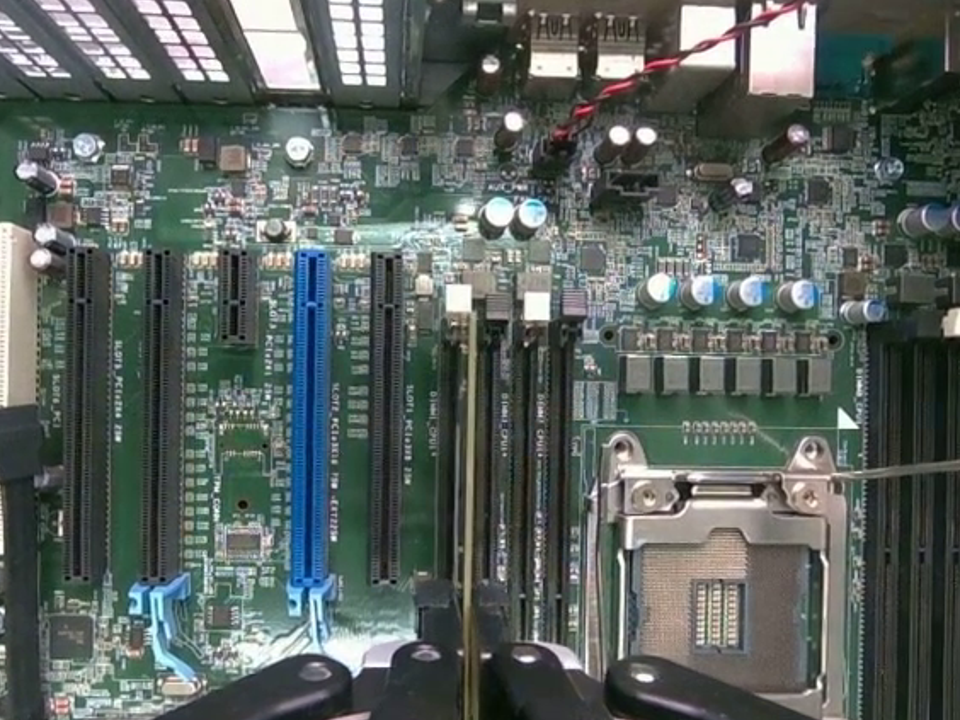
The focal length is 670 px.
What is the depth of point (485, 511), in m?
0.19
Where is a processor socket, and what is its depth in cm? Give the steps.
Position in the image: (729, 557)
Edges: (615, 576), (846, 581)
Apparent span = √((846 - 615)² + (581 - 576)²) = 231 px
Real span ≈ 6.9 cm
Distance from the camera = focal length × real span / apparent span = 670 × 6.9 / 231 = 20.0 cm
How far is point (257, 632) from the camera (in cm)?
18.8
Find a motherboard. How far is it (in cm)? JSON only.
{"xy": [344, 361], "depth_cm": 18.9}
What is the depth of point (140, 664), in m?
0.19
